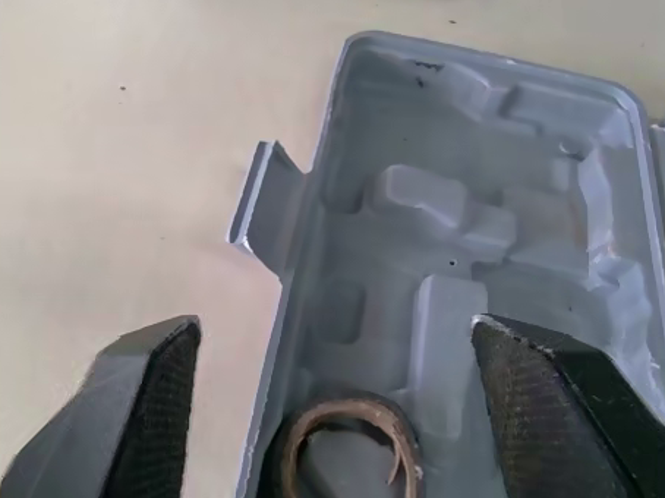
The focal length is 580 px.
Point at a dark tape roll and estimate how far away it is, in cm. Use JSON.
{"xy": [372, 410], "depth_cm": 16.1}
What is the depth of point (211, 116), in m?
0.226
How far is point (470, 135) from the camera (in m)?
0.234
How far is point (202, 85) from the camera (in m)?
0.235
